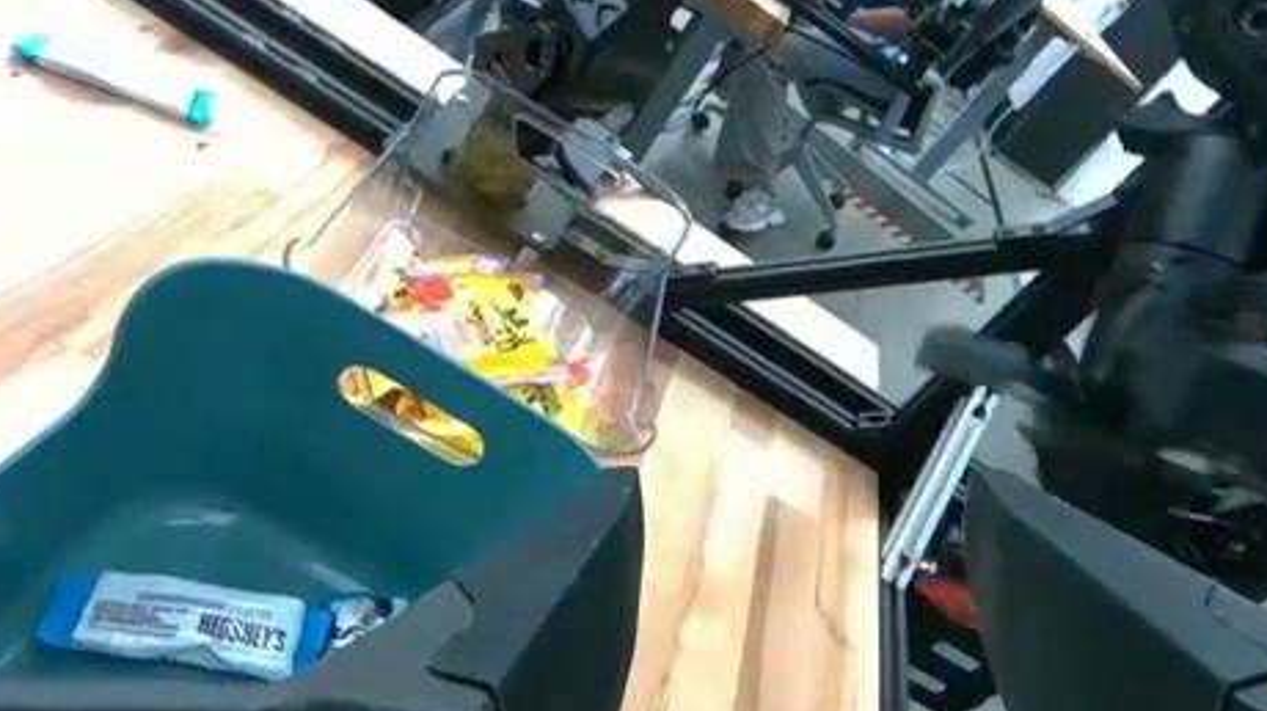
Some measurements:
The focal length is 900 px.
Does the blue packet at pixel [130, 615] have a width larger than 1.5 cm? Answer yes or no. Yes
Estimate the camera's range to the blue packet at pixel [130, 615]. Approximately 31.2 cm
